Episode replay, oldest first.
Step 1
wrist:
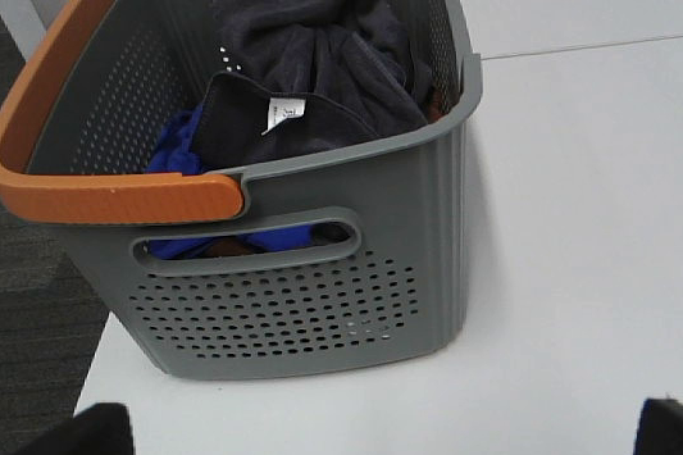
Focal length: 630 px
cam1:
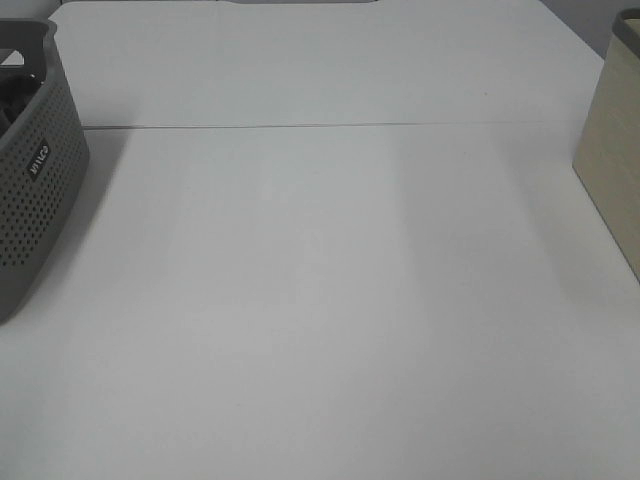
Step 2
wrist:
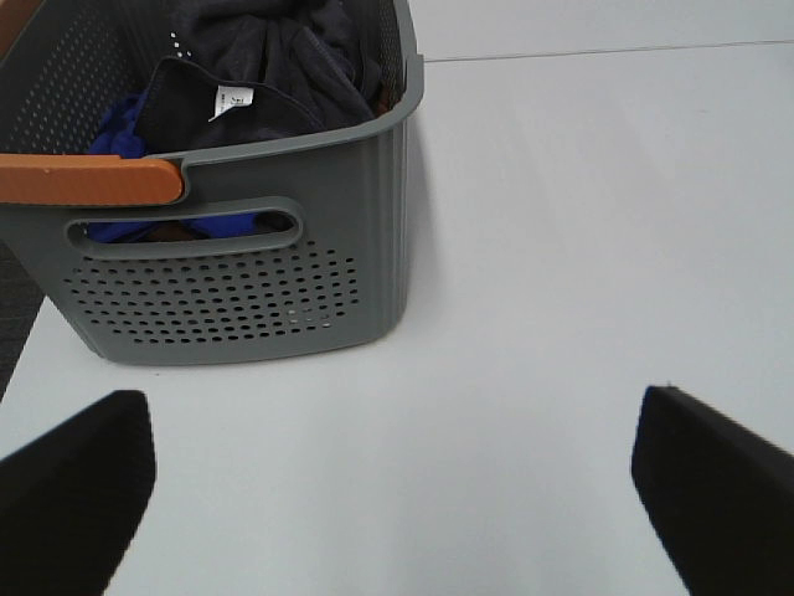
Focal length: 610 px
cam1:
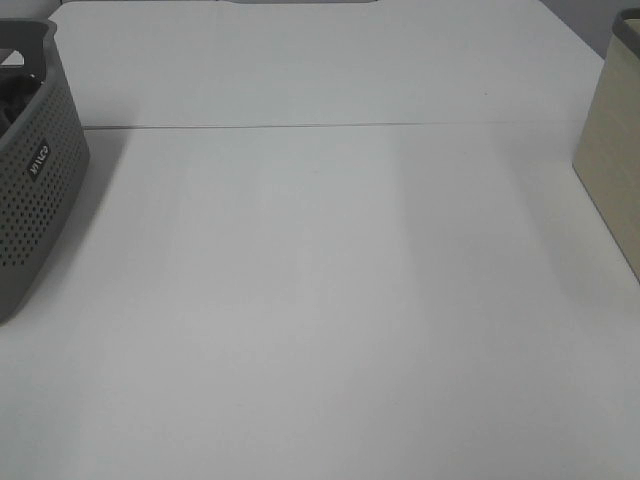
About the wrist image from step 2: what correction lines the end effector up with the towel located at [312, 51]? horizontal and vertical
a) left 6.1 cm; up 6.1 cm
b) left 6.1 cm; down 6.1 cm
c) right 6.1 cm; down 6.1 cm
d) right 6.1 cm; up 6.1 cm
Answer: a) left 6.1 cm; up 6.1 cm
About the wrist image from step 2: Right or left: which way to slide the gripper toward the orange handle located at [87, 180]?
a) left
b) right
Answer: a) left
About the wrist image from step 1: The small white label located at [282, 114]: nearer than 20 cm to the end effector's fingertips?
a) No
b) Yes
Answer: a) No
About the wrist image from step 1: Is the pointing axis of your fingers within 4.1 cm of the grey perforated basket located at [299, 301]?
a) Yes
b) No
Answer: b) No
